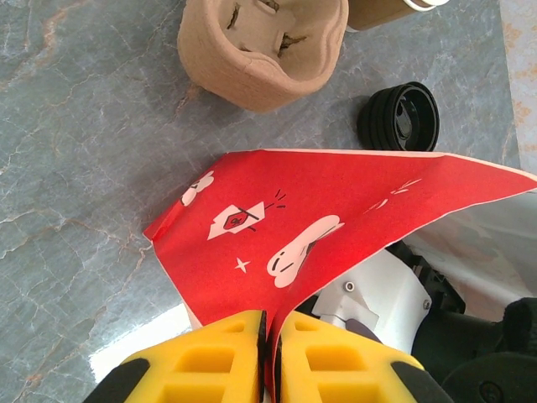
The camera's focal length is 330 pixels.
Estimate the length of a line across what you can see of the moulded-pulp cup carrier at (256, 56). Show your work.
Physical span ≈ 11.8 cm
Edge pixels: (179, 56), (338, 56)
Span in pixels = 338 - 179 = 159 px
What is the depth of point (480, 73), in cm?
52.7
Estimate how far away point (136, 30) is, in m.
0.28
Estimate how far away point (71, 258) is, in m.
0.26
